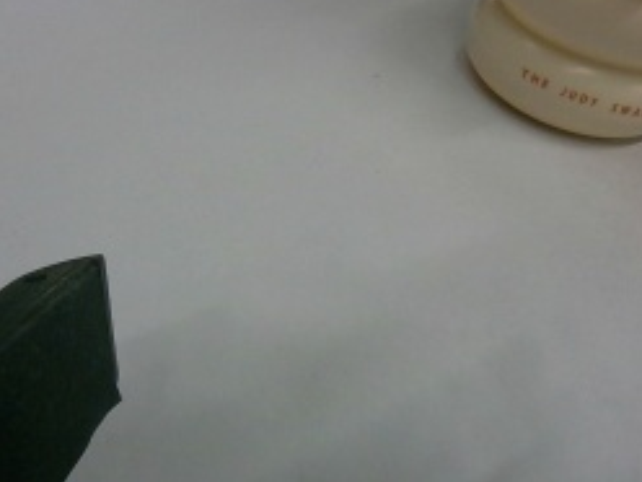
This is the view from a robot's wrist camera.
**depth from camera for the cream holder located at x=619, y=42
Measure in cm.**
20

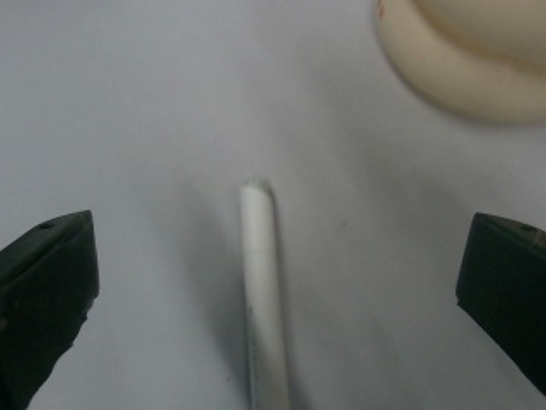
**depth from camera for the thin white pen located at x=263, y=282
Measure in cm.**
13

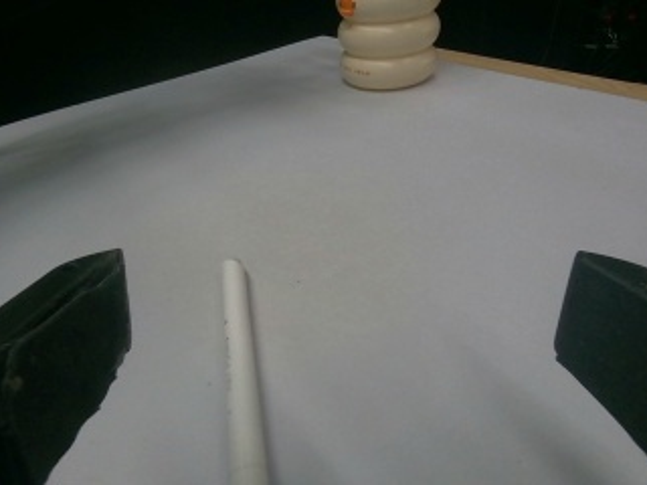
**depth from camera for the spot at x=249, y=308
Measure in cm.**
22

